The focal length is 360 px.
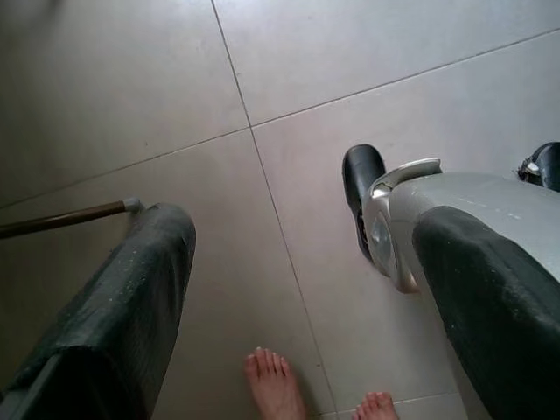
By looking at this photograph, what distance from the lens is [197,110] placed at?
0.643 m

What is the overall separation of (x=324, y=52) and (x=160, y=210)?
1.911ft

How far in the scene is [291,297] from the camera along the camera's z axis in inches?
27.11

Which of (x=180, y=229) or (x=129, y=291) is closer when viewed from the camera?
(x=129, y=291)

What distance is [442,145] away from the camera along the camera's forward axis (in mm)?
605

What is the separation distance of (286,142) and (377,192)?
300 millimetres

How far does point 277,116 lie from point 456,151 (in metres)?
0.311

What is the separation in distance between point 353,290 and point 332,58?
1.361 feet

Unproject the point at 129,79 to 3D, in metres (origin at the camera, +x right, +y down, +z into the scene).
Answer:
(-0.286, -0.234, 0.646)

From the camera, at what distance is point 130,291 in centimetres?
6.2

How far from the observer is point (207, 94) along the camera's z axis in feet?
2.085

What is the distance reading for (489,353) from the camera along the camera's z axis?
0.067 metres

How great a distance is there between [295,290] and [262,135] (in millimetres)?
300

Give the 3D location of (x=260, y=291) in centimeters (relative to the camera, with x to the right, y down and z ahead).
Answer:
(-5.0, 16.5, 69.5)

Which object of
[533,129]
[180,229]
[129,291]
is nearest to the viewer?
[129,291]

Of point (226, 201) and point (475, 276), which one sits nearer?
point (475, 276)

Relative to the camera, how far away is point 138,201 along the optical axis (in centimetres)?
68.6

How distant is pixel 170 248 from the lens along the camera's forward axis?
0.077m

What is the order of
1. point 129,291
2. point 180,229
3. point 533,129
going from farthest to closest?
point 533,129 → point 180,229 → point 129,291

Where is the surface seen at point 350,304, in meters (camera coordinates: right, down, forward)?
(0.122, 0.183, 0.672)

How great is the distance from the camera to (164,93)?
643 mm

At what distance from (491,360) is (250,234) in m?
0.618
